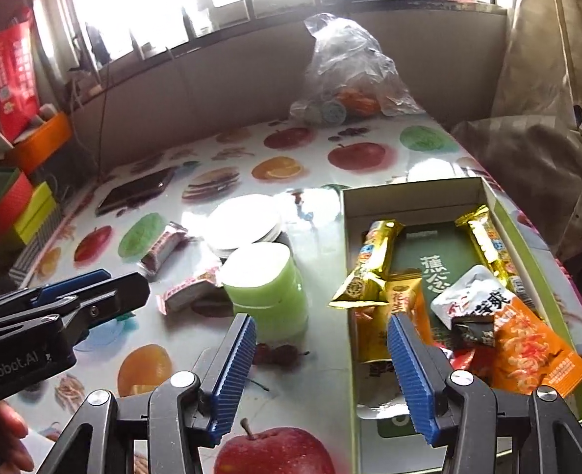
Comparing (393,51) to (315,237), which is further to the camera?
(393,51)

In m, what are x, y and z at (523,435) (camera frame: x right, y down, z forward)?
(0.062, 0.054, 0.050)

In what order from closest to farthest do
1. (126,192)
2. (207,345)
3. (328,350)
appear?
(328,350) < (207,345) < (126,192)

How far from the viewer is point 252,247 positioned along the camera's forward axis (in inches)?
8.72

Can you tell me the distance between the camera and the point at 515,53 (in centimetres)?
43.0

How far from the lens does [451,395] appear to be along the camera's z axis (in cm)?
6.6

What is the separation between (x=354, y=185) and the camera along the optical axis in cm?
35.6

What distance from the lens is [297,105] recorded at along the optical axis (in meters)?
0.522

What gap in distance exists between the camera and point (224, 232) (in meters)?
0.249

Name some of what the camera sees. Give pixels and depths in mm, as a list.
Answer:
- orange packet (536, 348): 129 mm
- green-rimmed cardboard box (418, 191): 276 mm
- white pouch (476, 294): 185 mm

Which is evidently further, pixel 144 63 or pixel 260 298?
pixel 144 63

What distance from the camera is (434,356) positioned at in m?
0.082

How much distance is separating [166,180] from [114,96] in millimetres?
334

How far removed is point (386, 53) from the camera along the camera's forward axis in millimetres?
535

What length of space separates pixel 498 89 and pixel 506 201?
43.7 cm

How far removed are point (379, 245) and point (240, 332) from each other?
0.469 ft

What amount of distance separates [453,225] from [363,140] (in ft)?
0.764

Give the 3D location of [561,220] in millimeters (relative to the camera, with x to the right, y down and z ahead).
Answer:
(505, -34, 397)
